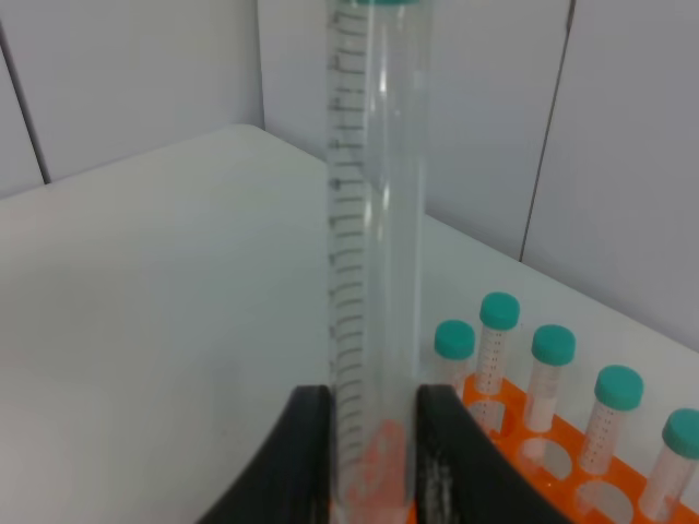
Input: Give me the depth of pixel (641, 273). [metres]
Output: Approximately 0.507 metres.
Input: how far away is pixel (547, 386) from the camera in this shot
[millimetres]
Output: It's 340 millimetres away.
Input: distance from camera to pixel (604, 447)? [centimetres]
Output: Looks like 32.9 centimetres.
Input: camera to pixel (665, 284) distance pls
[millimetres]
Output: Depth: 495 millimetres.
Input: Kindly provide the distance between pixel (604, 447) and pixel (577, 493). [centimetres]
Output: Roughly 3.6 centimetres in a straight line.
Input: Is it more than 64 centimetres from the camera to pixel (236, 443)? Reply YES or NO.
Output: NO
